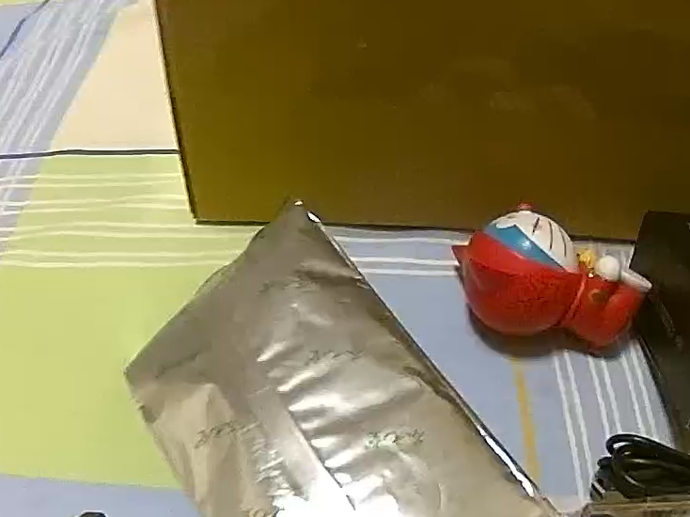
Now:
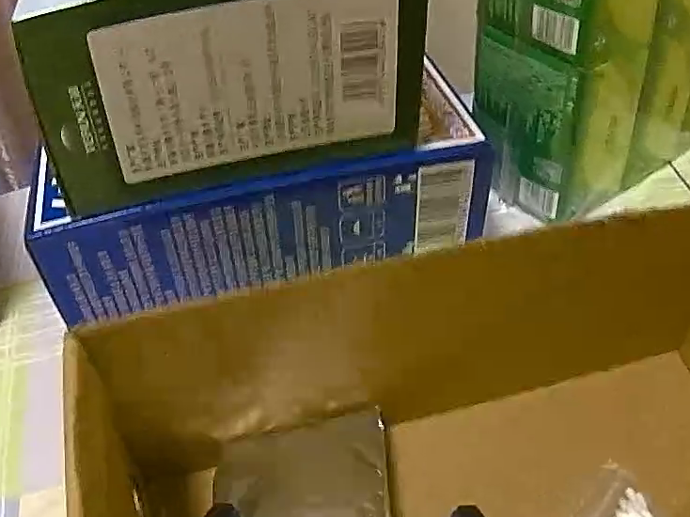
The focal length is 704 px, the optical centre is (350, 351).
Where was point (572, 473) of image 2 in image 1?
hidden
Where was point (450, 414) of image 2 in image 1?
hidden
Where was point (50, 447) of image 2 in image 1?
out of view
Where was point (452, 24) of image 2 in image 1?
out of view
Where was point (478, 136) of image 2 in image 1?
out of view
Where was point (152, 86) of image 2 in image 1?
out of view
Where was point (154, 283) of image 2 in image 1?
out of view
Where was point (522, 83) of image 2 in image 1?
out of view
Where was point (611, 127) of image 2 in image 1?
out of view
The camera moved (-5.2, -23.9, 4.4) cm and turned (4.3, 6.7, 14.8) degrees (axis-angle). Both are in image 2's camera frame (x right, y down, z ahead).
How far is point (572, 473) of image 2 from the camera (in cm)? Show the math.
In image 1: hidden, so can't triangulate
Depth ≈ 36.1 cm
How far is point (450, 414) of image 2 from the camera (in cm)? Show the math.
In image 1: hidden, so can't triangulate
Depth ≈ 38.4 cm
